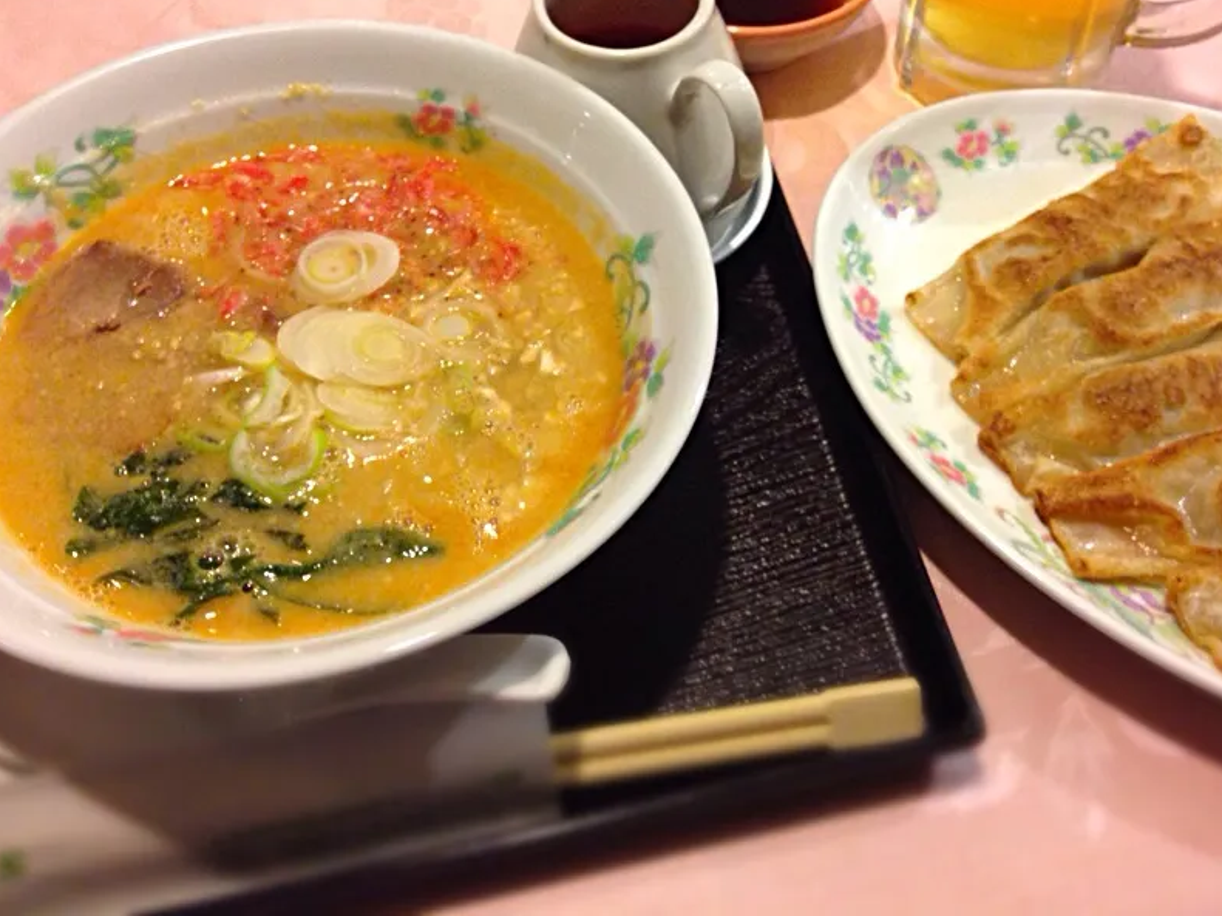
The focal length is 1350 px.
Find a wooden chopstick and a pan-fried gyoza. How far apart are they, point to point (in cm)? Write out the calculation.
Wooden chopstick: pixel (743, 732), depth ≈ 30.2 cm
Pan-fried gyoza: pixel (1199, 394), depth ≈ 37.8 cm
Gap in the image plane ≈ 14.8 cm
Depth gap = 37.8 − 30.2 = 7.6 cm
Distance = √(gap in the image plane² + depth gap²) = √(14.8² + 7.6²) = 16.6 cm
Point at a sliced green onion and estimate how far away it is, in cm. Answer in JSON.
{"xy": [356, 348], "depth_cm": 33.7}
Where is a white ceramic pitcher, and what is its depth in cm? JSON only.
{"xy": [643, 40], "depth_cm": 39.8}
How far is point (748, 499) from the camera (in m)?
0.353
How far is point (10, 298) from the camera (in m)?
0.338
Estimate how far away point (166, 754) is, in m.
0.279
